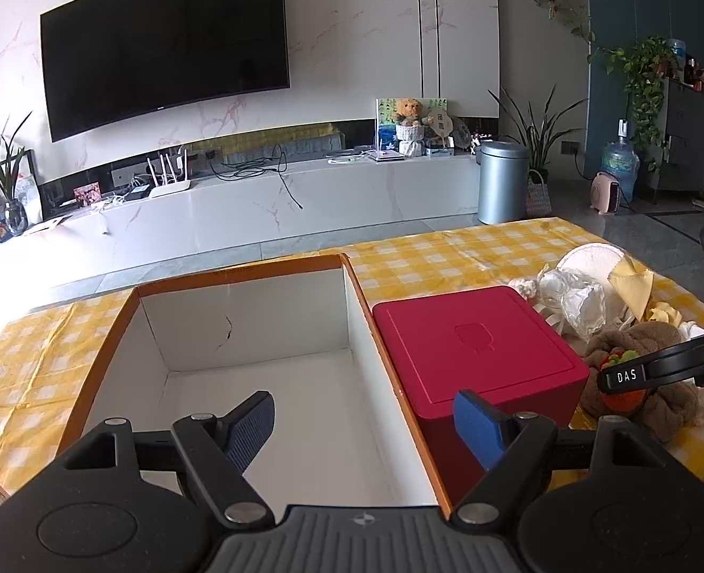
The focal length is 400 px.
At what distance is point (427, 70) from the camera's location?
6.071 feet

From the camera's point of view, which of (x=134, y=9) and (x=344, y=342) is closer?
(x=344, y=342)

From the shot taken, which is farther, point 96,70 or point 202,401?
point 96,70

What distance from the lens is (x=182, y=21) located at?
1.365m

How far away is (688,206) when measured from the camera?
2.294 m

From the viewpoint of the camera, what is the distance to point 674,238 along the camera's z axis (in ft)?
5.660

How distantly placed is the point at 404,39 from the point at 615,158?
5.292 ft

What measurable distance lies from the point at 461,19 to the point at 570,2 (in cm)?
89.8

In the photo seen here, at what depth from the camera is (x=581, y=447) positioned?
3.16 inches

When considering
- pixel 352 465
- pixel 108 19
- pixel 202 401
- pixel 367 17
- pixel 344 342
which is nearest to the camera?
pixel 352 465

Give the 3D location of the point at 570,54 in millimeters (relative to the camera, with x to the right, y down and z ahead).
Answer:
(1391, -1521, 1959)

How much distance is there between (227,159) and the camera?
184.4 cm

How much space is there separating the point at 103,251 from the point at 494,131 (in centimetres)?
218.2

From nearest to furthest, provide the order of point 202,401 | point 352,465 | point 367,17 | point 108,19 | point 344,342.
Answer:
point 352,465 → point 202,401 → point 344,342 → point 108,19 → point 367,17

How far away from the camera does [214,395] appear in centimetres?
37.3

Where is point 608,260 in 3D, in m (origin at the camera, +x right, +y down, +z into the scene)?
(0.309, -0.034, 0.408)

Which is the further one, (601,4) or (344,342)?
(601,4)

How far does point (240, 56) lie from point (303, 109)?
0.431 metres

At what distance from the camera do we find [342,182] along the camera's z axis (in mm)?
1779

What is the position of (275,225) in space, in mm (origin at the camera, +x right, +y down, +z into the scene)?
(-351, -279, 1786)

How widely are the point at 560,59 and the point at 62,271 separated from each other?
308.2cm

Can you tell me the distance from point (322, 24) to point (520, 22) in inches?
46.74

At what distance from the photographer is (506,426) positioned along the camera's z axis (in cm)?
9.6
